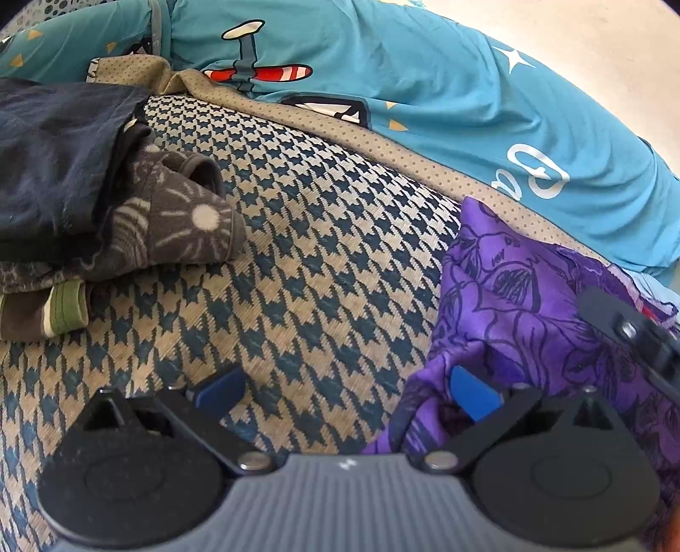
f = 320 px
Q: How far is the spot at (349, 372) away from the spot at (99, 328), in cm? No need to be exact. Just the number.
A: 15
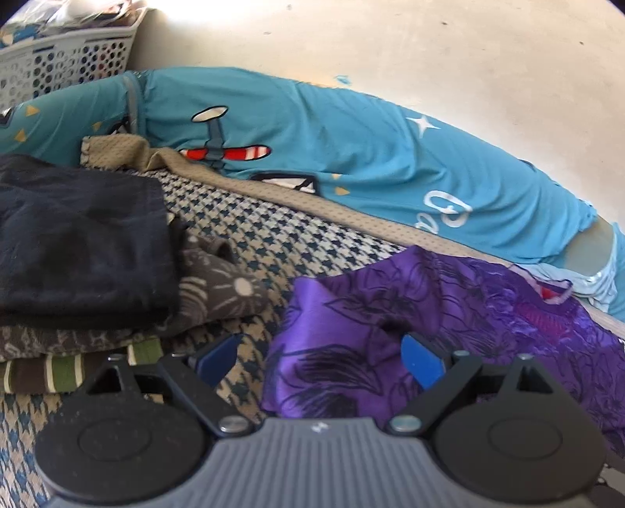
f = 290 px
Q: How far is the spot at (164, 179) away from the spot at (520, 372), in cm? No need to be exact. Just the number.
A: 48
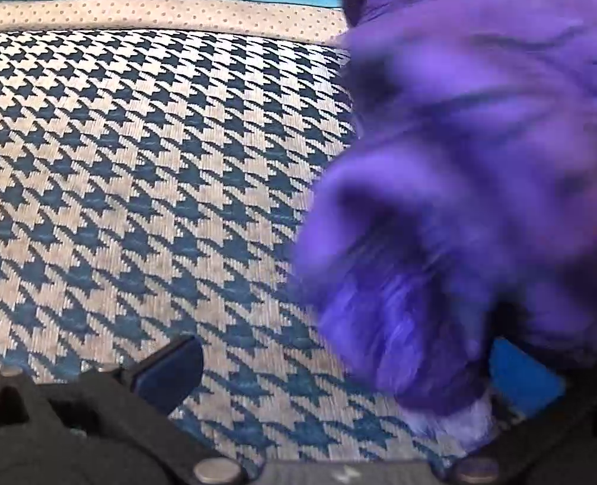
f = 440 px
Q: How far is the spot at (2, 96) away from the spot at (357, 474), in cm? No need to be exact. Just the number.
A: 30
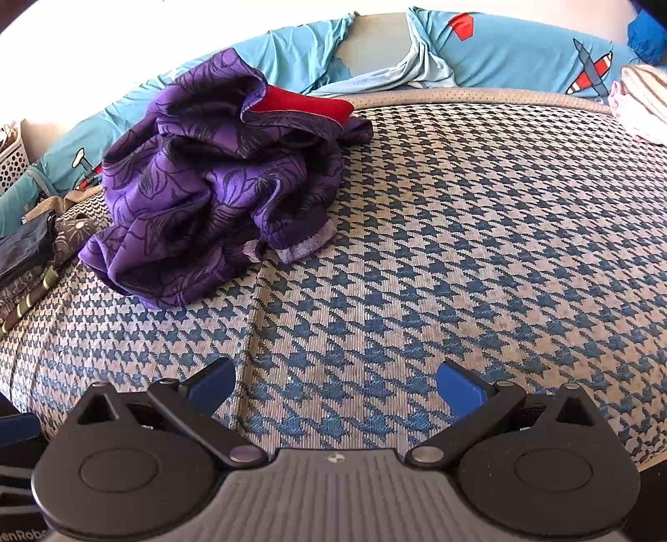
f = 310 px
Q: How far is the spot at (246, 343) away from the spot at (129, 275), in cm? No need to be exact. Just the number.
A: 12
